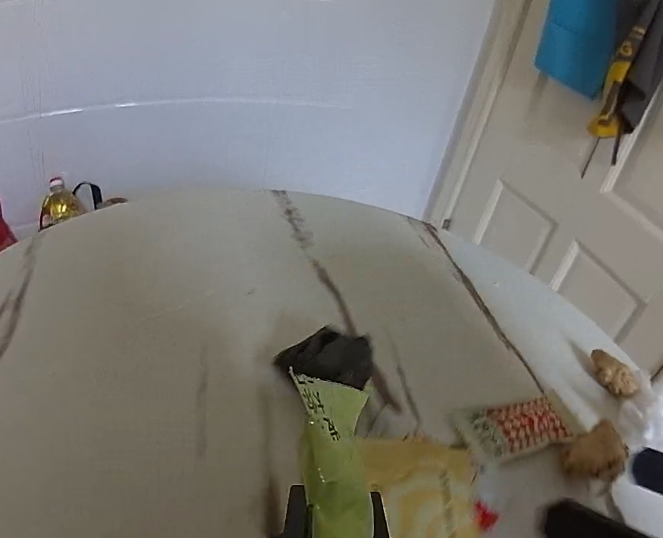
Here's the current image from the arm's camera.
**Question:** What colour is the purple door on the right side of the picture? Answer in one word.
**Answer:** White

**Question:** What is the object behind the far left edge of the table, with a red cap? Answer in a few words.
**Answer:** A bottle of yellow liquid

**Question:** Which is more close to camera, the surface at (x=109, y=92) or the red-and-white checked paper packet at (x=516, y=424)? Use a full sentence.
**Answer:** Measured from the camera, the closer of the surface at (x=109, y=92) and the red-and-white checked paper packet at (x=516, y=424) is the red-and-white checked paper packet at (x=516, y=424).

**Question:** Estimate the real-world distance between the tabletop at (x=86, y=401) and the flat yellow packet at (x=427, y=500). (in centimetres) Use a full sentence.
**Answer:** The segment joining the tabletop at (x=86, y=401) and the flat yellow packet at (x=427, y=500) has a length of 18.8 centimeters.

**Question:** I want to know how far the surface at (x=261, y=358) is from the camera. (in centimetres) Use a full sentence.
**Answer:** The photo places the surface at (x=261, y=358) at a depth of 28.3 centimeters.

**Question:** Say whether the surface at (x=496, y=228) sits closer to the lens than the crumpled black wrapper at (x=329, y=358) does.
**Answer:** no

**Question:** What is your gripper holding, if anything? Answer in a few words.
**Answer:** A green plastic packet

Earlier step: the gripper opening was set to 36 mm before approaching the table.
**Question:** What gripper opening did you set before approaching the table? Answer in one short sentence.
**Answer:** I set the gripper opening to 36 mm.

